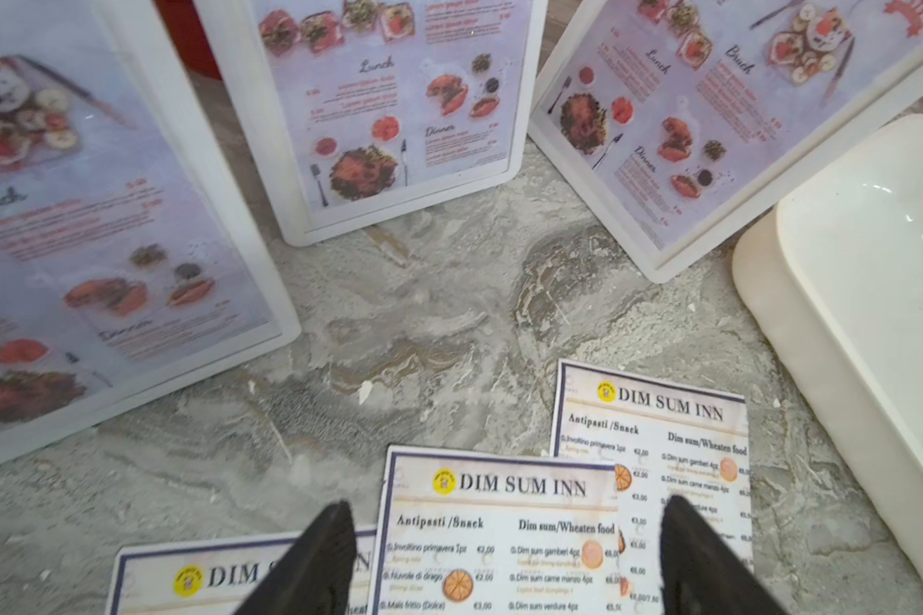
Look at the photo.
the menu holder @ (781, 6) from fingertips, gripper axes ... right by 0.137 metres / up by 0.084 metres / forward by 0.197 metres
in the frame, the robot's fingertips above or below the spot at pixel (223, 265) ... below
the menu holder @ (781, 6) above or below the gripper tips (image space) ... above
